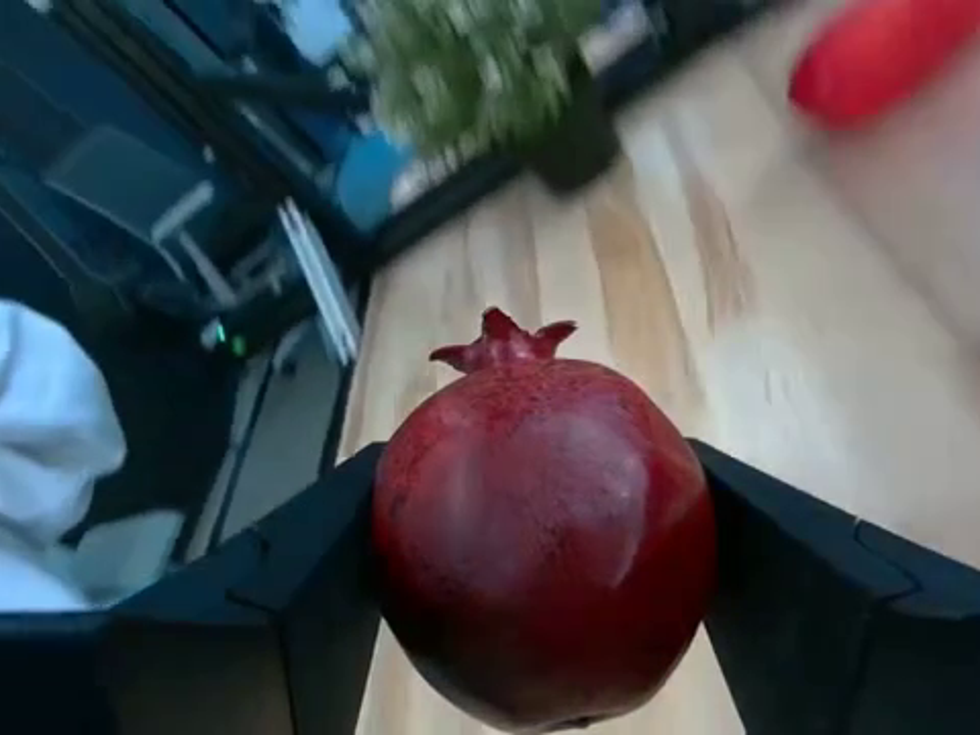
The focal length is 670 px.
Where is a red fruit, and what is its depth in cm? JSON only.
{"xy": [548, 537], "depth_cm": 7.3}
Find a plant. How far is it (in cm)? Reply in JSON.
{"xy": [466, 60], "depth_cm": 39.3}
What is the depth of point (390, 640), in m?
0.351
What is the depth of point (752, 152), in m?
0.406
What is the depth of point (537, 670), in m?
0.074
